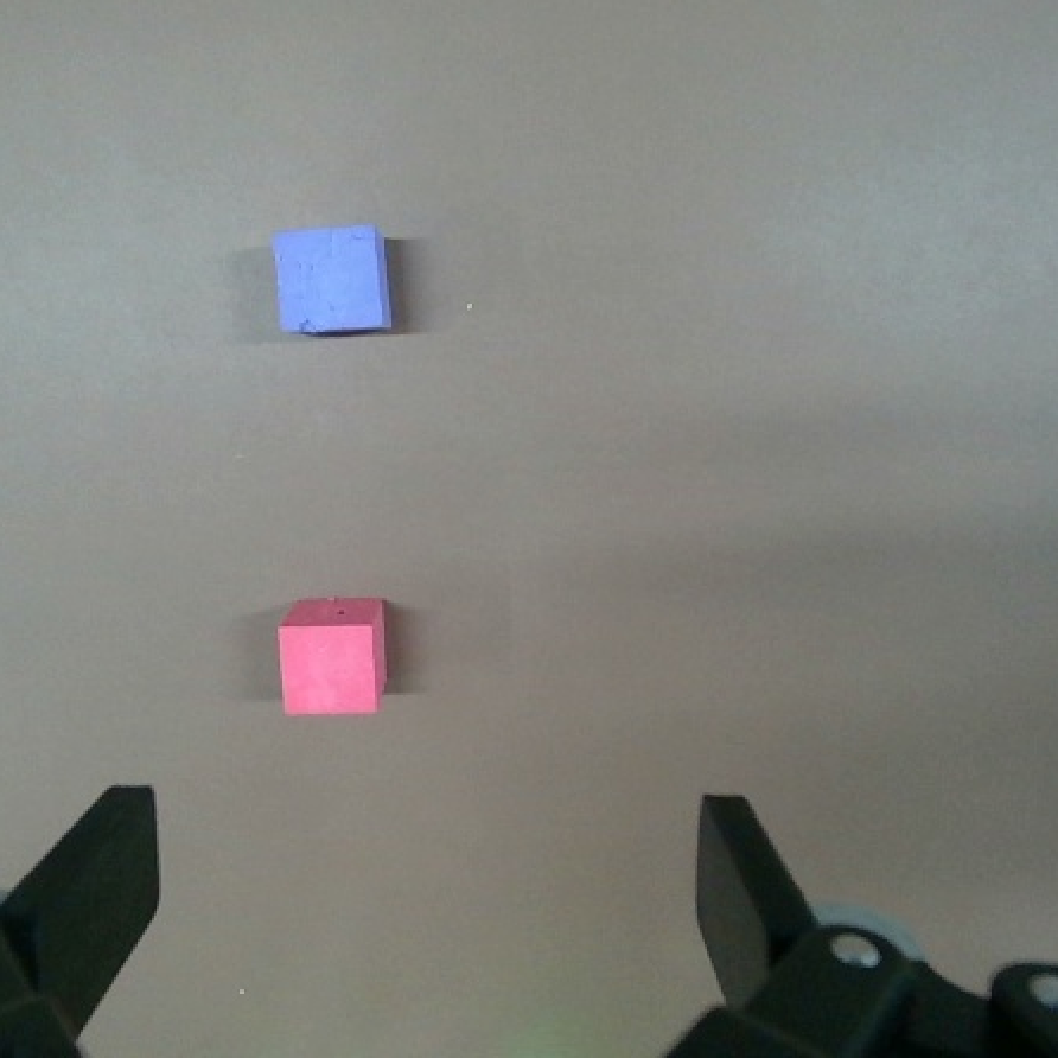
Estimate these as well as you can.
1. Does the pinkish-red cube located at (328, 636) lie within pixel columns 0 to width / 2?
A. no B. yes
B
2. Would a gripper starting at the left edge of the image have more or less risk of hitting the purple-blue cube located at (333, 281) than one at the right edge?
A. less B. more
B
